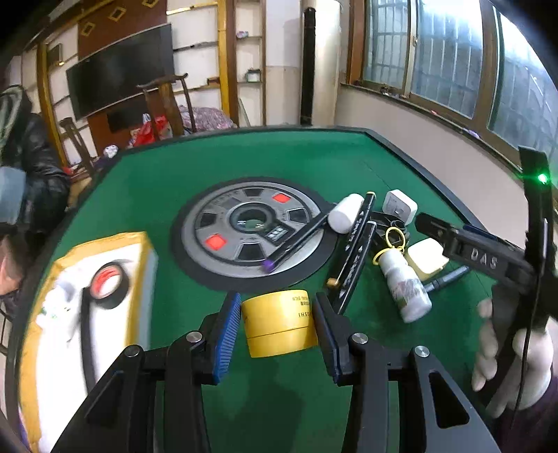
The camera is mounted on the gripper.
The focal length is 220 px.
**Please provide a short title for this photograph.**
Gripper holding a yellow object over a green table

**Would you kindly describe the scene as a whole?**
A green-topped table with a dark round panel at its centre fills much of the view, with pens, a white bottle and pale blocks gathered on its right side and a white tray with a yellow rim at the left. A black gripper in the foreground holds a yellow object, and another black arm with a pale-tipped gripper is visible at the right. Behind the table are wooden chairs, a dark screen, and windows along the right-hand wall.

**Depth difference? the spot at (122, 142) vs. the squat yellow round tin at pixel (279, 322). Report lengths in cm.**
164.2cm

**What depth would a depth sensor at the camera report for the spot at (115, 183) (cm)?**
40.7cm

**Distance of the yellow-rimmed white tray at pixel (138, 244) from the lens (cm)?**
22.4cm

**Would you say the spot at (360, 182) lies more than 48cm from where the camera is?**
no

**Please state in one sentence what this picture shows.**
A black two-fingered gripper holds a yellow object above a green-topped table on which pens, a bottle and other small items lie near a round central panel.

